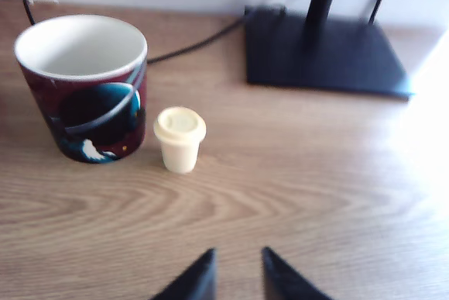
* **the dark red mug size along longest axis:** 10.7 cm
* **true distance the brown wood-grain desk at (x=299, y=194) to the dark red mug at (x=82, y=85):** 17.0 cm
* **lens-to-brown wood-grain desk distance:** 27.2 cm
